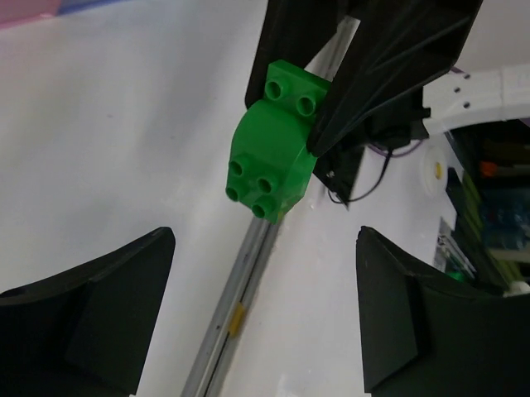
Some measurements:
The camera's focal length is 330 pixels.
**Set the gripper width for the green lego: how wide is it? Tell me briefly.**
About 3.5 centimetres across.

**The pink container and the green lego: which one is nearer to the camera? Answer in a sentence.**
The green lego is closest.

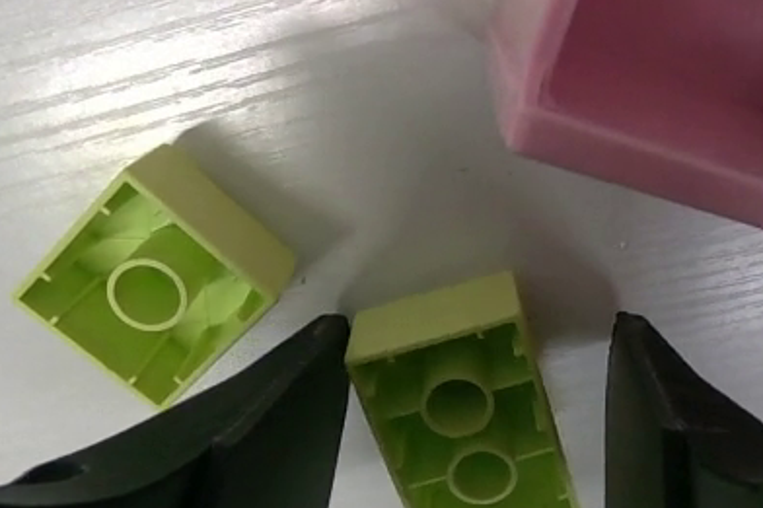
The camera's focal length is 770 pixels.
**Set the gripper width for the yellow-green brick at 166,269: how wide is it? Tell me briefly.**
About 3.1 centimetres across.

